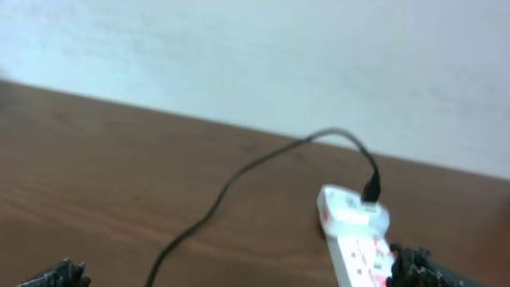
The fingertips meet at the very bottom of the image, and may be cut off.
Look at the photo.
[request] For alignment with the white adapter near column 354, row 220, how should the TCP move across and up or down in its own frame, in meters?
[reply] right by 0.132 meters and down by 0.110 meters
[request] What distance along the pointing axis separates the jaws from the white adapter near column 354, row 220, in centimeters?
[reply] 20.3 centimeters
